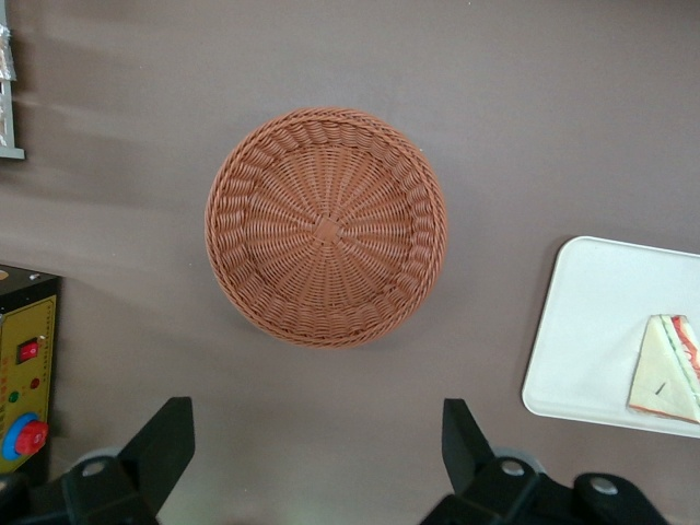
Image up/down needed from the tool axis for the reddish-brown woven basket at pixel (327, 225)	Up.
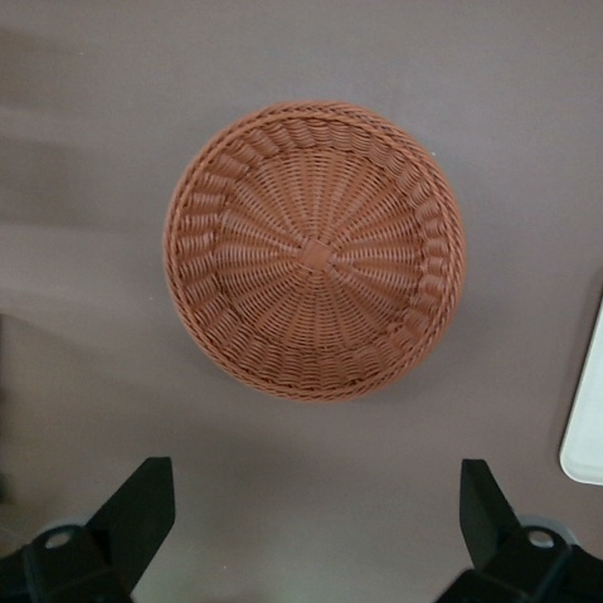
Image up/down needed from the tool axis for the whole basket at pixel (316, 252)	Up.
